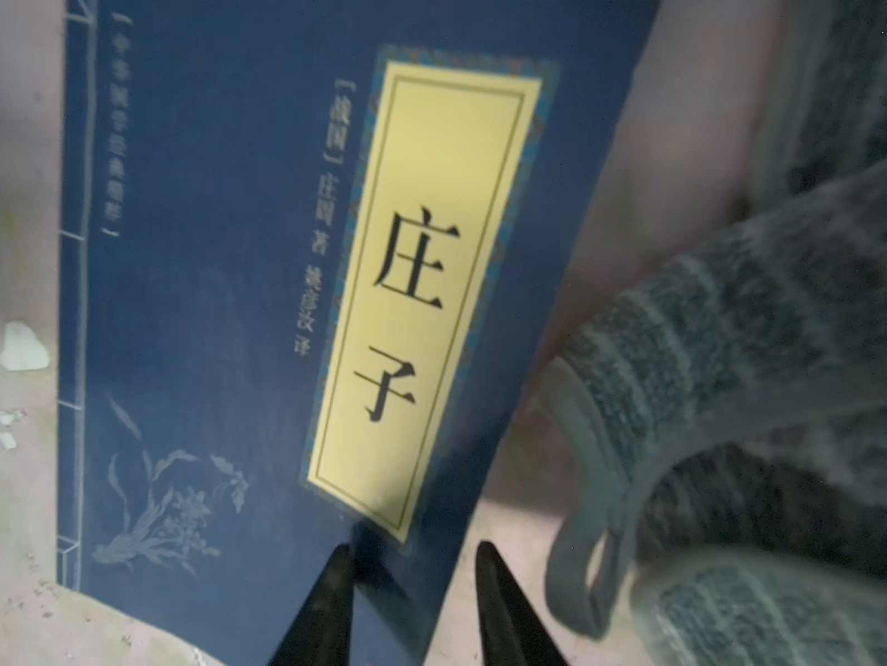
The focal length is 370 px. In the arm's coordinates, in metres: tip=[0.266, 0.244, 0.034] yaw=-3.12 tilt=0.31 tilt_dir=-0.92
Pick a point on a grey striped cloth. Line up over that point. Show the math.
Grey striped cloth: pixel (790, 347)
Going straight down, the gripper lands at: (405, 539)
Offset right in the picture ≈ 0.074 m
Offset up in the picture ≈ 0.053 m
Picture right, in the arm's axes = (cos(yaw), sin(yaw)) = (cos(-3.12), sin(-3.12)) = (-1.000, -0.022)
Picture up, in the arm's axes = (-sin(yaw), cos(yaw)) = (0.022, -1.000)
Move = offset right · picture right + offset up · picture up = 0.074 · (-1.000, -0.022) + 0.053 · (0.022, -1.000) = (-0.073, -0.055) m
Target = tip + move = (0.266, 0.244) + (-0.073, -0.055) = (0.193, 0.189) m
Length of the move = √((-0.073)² + (-0.055)²) = 0.091 m
Already lined up (within 0.02 m)? 0.091 ≥ 0.02, so no
